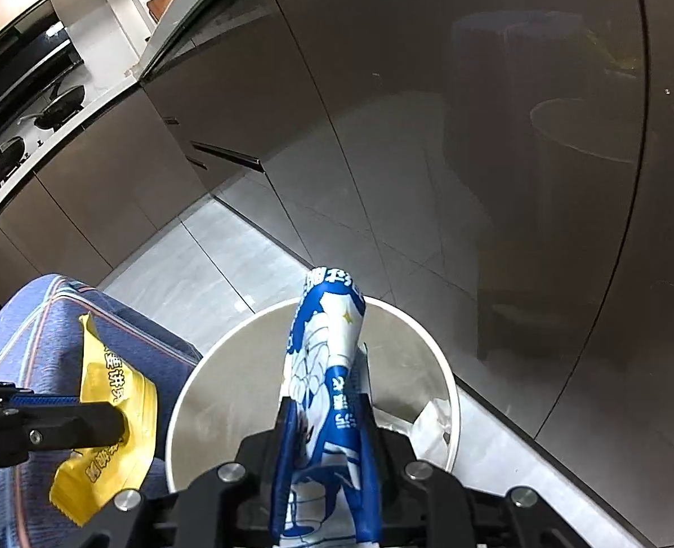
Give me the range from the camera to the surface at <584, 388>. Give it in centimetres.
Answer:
28.9 cm.
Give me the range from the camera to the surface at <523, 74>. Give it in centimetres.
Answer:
16.9 cm.
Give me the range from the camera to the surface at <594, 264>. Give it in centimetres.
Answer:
20.9 cm.
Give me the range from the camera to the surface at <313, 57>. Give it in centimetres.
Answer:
32.5 cm.
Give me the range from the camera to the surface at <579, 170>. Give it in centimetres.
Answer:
17.9 cm.
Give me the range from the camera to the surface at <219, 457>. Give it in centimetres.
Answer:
24.1 cm.
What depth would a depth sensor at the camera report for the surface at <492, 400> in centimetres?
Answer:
52.8 cm.
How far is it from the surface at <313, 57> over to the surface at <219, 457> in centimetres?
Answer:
39.9 cm.
